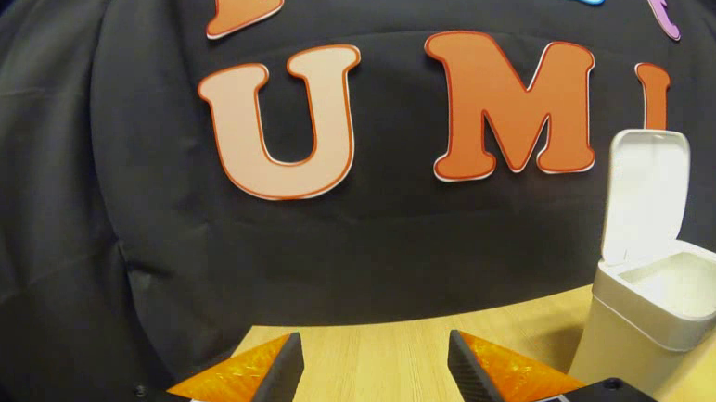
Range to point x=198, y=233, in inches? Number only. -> 21.8
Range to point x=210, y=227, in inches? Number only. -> 21.7
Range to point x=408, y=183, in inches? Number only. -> 20.0
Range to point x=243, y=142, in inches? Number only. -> 20.0
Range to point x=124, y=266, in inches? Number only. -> 19.1
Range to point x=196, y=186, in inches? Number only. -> 21.2
